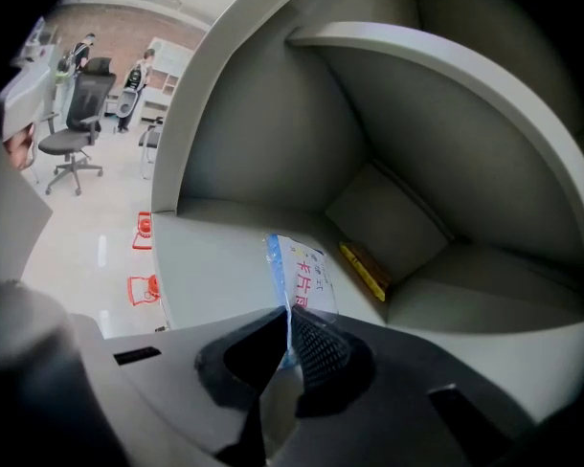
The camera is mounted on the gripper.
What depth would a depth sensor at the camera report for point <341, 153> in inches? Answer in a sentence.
Relative to the camera, point <341, 153> sits at a depth of 9.9 inches.
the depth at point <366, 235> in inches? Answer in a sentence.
Looking through the camera, point <366, 235> is about 14.1 inches away.
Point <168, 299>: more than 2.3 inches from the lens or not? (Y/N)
Y
